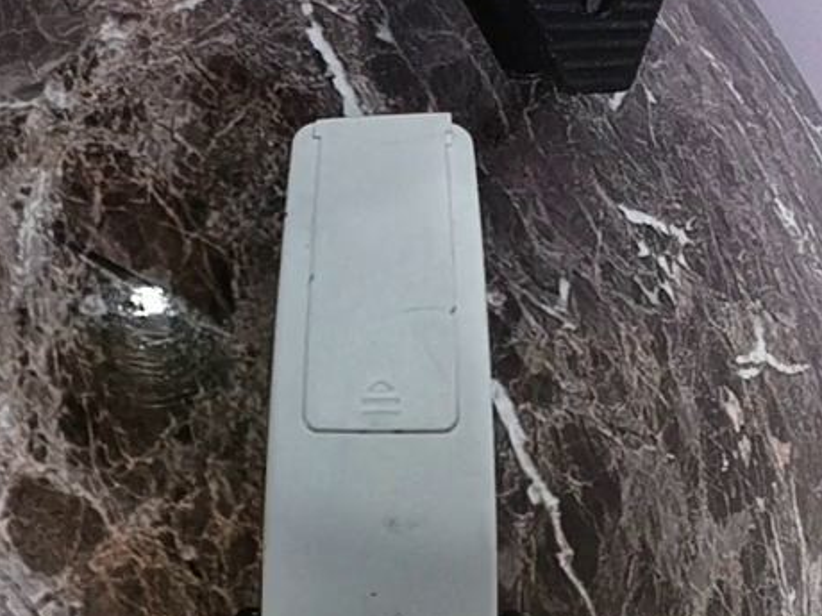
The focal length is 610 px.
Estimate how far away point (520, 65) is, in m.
0.13
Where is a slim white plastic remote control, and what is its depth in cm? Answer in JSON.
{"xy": [379, 436], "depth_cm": 9.2}
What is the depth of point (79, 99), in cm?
11.9
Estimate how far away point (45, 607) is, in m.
0.08
